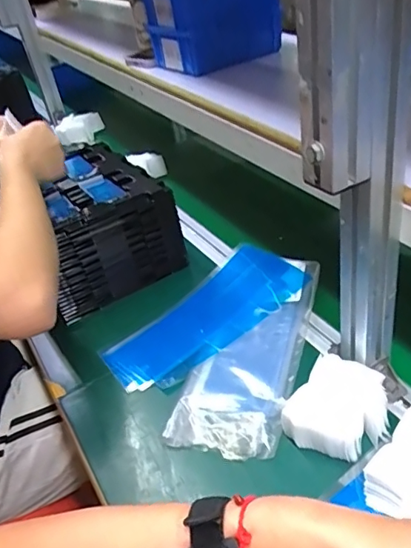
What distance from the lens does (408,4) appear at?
36.5 cm

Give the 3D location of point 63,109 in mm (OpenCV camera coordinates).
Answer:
(-377, -436, 1459)

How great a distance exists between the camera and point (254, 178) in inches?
41.92

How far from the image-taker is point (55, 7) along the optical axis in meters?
1.471

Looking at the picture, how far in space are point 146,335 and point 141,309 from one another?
9.7 cm

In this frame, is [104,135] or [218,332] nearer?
[218,332]

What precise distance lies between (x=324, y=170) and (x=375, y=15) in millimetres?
107

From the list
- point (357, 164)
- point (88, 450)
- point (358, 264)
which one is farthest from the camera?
point (88, 450)

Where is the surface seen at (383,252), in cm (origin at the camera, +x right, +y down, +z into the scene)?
(16.5, -1.9, 46.8)

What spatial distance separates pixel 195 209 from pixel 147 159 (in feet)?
0.450

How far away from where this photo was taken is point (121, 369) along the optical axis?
0.636m

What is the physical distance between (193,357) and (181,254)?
20.7 cm

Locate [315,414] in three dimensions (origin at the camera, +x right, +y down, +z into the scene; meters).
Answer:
(0.107, 0.138, 0.486)

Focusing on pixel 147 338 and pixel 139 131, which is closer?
pixel 147 338

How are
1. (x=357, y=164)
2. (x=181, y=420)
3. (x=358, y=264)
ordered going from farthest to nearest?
1. (x=181, y=420)
2. (x=358, y=264)
3. (x=357, y=164)

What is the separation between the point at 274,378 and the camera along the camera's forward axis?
1.892 feet

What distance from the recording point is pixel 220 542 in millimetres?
285

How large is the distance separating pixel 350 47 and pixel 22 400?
673 mm

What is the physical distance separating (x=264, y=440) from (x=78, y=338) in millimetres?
342

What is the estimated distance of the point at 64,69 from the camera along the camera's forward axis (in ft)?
5.968

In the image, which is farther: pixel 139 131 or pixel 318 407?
pixel 139 131

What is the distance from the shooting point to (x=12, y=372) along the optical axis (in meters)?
0.818

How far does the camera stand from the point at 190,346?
0.650 m
